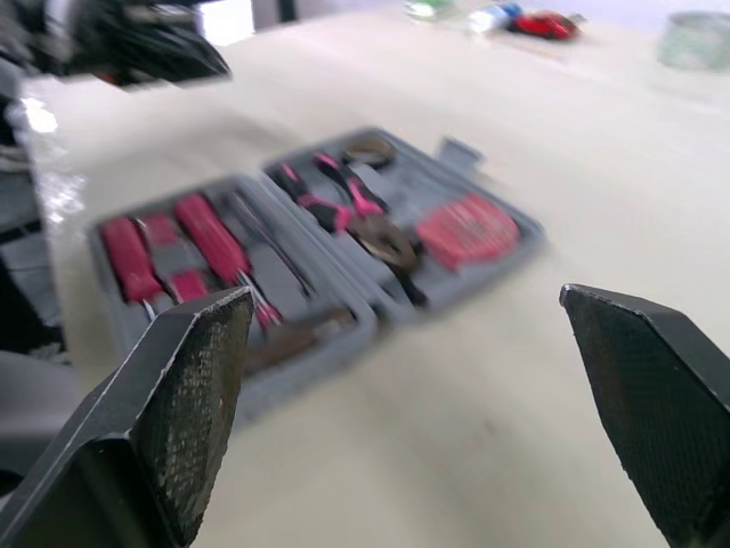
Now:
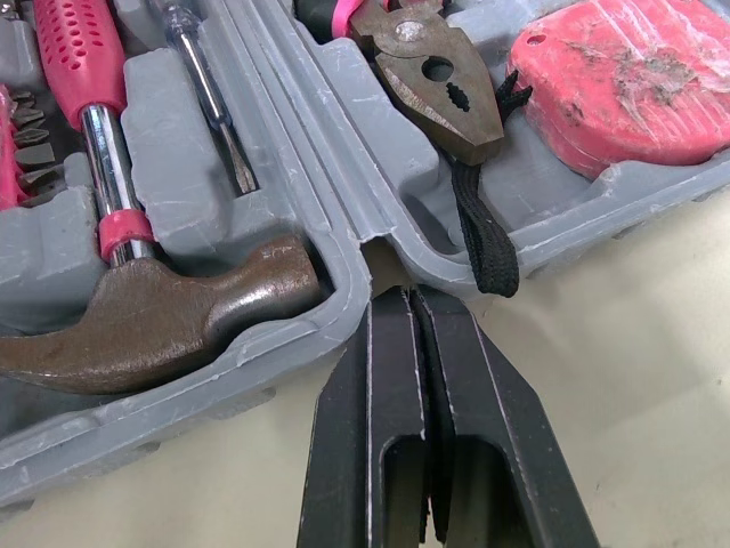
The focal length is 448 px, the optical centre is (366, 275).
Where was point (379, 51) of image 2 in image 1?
[360, 236]
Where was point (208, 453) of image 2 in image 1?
[317, 395]
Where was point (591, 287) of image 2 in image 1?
[464, 312]
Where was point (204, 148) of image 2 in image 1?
[294, 280]
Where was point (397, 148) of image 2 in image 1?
[375, 270]
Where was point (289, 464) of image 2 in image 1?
[352, 392]
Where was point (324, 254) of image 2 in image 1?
[354, 308]
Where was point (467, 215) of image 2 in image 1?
[407, 288]
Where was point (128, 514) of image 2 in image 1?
[287, 421]
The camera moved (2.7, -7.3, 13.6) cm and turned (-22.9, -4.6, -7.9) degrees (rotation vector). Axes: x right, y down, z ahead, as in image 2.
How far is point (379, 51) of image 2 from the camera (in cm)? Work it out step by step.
Same point in image 1: (360, 236)
Lens distortion: small
Without the rotation = (360, 236) rotated by (22.9, 4.6, 7.9) degrees = (418, 40)
Parallax in x = 418 - 379 = 39 px
Pixels from centre = 418 - 366 = 52 px
Depth = (focal length · move right - pixels from centre · move ahead) / parallax = (448 · 2.7 - 52 · 13.6) / 39 = (1209.6 - 707.2) / 39 = 502.4 / 39 = 12.9 cm
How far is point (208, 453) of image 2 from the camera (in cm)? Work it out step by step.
Same point in image 1: (317, 395)
Lens distortion: small
Without the rotation = (317, 395) rotated by (22.9, 4.6, 7.9) degrees = (351, 208)
Parallax in y = 208 - 453 = -245 px
Pixels from centre = 208 - 275 = -67 px
Depth = (focal length · move down - pixels from centre · move ahead) / parallax = (448 · (-7.3) - (-67) · 13.6) / (-245) = (-3270.4 - (-911.2)) / (-245) = -2359.2 / (-245) = 9.6 cm
